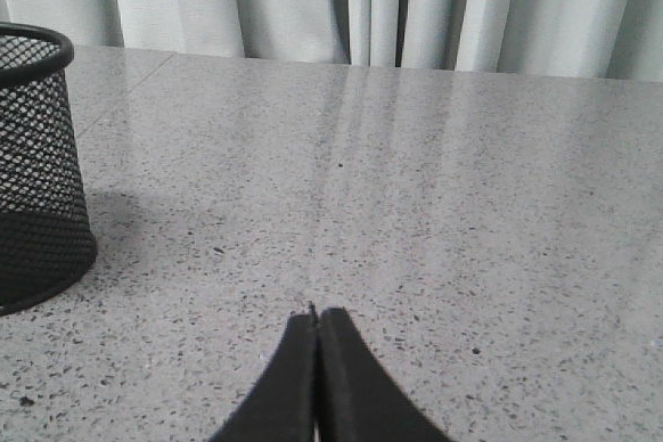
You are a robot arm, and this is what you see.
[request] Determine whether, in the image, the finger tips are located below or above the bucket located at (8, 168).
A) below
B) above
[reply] A)
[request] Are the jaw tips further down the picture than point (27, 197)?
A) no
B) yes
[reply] B)
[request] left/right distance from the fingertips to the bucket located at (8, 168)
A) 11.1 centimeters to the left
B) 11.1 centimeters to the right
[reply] A)
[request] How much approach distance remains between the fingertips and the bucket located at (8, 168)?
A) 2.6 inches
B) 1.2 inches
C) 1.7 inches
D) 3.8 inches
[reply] D)
